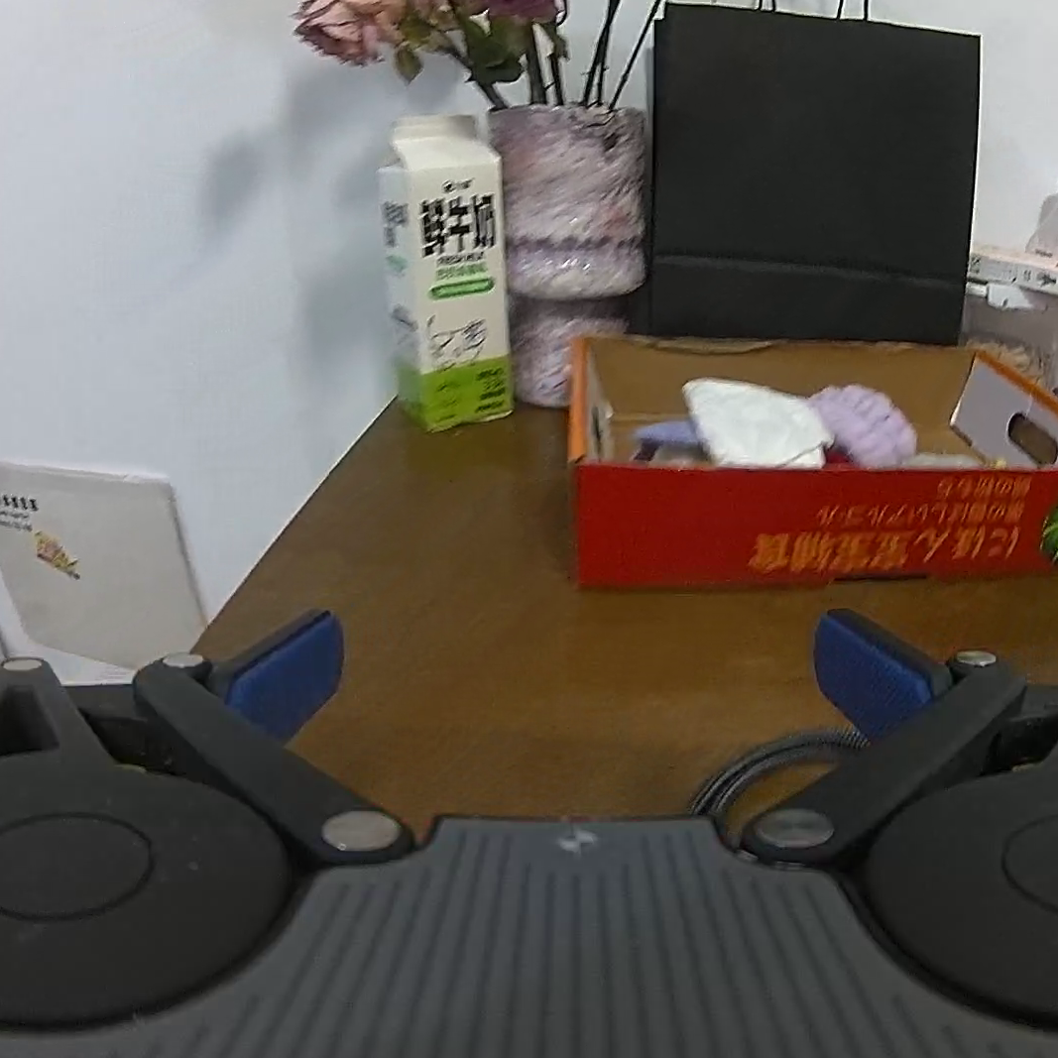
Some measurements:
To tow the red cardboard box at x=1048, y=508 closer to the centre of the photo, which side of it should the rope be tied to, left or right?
Left

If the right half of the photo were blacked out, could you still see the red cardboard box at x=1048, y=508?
No

